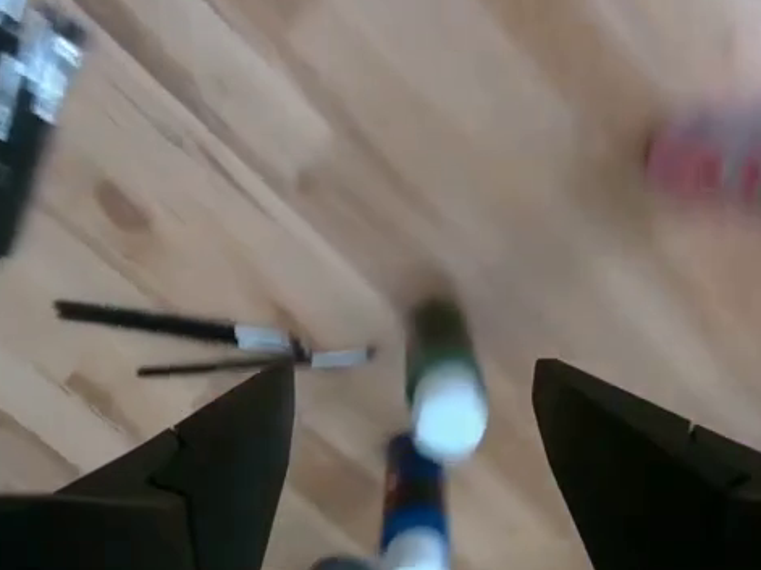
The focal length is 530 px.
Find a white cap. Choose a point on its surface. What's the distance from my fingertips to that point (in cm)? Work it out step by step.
Where the fingertips would meet: pixel (426, 380), depth ≈ 10.9 cm
White cap: pixel (451, 410), depth ≈ 19.2 cm
Ahead = object depth − fingertip depth = 19.2 − 10.9 = 8.3 cm
Right of the fingertips ≈ 1.7 cm
Down from the fingertips ≈ 2.5 cm
Distance = √(ahead² + right² + down²) = √(8.3² + 1.7² + 2.5²) = 8.8 cm
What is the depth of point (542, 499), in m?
0.317
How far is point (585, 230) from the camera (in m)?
0.267
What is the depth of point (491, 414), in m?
0.301
